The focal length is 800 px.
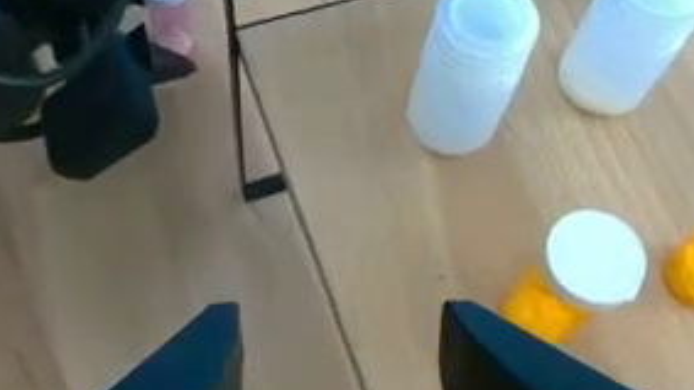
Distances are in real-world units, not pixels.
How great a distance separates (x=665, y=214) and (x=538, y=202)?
0.044m

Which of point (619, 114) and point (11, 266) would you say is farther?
point (11, 266)

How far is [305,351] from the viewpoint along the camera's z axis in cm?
40.1

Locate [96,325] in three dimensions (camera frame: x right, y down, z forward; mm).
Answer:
(-130, 68, 403)

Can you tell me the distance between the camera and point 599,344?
261 millimetres

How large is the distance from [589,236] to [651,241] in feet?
0.244

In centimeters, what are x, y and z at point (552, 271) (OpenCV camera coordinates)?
(5.3, 2.0, 21.3)

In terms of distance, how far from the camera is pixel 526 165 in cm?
29.2

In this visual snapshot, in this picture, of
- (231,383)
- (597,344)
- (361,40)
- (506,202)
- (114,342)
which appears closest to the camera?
(231,383)

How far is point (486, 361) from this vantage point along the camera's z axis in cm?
8.9

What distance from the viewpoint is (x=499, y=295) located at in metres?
0.271

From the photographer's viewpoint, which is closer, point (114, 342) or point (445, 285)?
point (445, 285)

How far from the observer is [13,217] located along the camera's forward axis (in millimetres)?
424

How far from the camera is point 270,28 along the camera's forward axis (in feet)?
1.023

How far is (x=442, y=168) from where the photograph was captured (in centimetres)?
29.0

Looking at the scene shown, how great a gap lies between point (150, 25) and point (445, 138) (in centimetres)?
16.4

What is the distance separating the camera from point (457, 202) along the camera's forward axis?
11.20 inches

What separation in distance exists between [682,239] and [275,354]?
202 millimetres

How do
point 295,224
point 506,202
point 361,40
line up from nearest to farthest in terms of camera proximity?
point 506,202 < point 361,40 < point 295,224

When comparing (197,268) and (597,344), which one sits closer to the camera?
(597,344)

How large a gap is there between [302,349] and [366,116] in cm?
15.3

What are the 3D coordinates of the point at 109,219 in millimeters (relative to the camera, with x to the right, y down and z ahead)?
(-132, 14, 429)

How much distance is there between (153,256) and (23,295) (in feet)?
0.233
